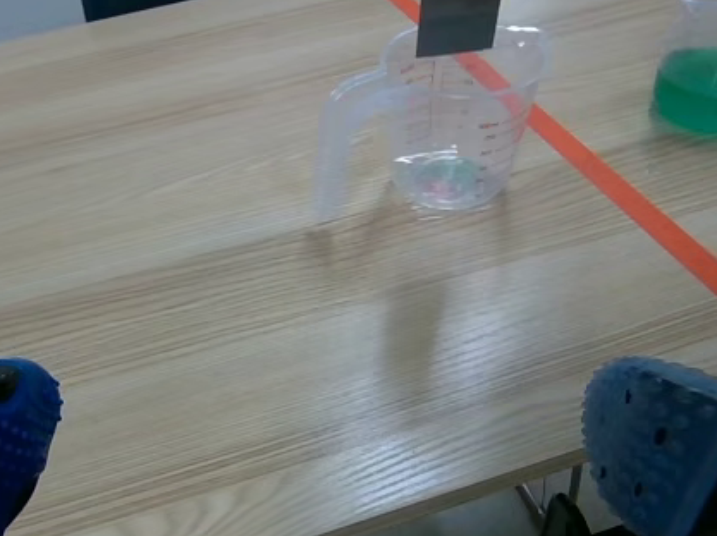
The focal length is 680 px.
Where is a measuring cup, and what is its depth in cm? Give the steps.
Location: (456, 109)
Edge pixels: (320, 125), (526, 121)
Size in pixels = √((526 − 320)² + (125 − 121)²) = 206 px
Real size ≈ 11.7 cm
Depth = focal length × real size ÷ size in pixels = 680 × 11.7 ÷ 206 = 38.6 cm
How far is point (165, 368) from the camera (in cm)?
36.0
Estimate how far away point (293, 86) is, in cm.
54.4
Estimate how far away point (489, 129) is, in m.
0.37
